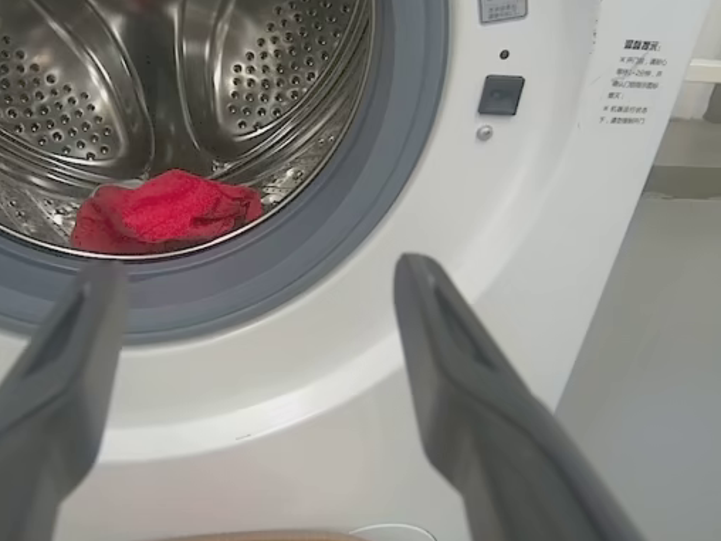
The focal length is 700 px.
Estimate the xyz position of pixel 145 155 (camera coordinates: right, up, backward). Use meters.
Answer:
(-0.224, 0.118, -0.697)

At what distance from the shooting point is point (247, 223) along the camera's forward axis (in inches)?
17.16

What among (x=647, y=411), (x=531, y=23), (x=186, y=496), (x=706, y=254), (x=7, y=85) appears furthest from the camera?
(x=706, y=254)

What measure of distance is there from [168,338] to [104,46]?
36.6 cm

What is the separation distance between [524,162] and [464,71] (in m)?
0.069

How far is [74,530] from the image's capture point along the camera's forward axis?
452 millimetres

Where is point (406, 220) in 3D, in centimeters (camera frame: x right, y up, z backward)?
(2.6, 2.9, -40.1)

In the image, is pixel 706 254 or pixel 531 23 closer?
pixel 531 23

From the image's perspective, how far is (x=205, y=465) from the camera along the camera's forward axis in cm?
44.8

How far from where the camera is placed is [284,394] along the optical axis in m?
0.450

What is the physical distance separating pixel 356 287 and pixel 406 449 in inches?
5.03

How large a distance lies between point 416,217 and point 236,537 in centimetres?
25.5

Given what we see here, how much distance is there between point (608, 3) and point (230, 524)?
393mm

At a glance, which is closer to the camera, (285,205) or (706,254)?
(285,205)

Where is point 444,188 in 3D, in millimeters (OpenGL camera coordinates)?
(47, 46, -394)

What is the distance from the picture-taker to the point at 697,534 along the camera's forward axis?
0.745 metres

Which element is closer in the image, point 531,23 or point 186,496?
point 531,23

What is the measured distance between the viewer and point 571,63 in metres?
0.357

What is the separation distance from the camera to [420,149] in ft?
1.222

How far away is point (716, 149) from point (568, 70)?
49.84 inches

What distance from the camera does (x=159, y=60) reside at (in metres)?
0.649

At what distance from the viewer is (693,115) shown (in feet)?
5.229

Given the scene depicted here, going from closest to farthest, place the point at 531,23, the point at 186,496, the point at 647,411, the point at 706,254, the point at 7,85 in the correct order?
the point at 531,23, the point at 186,496, the point at 7,85, the point at 647,411, the point at 706,254
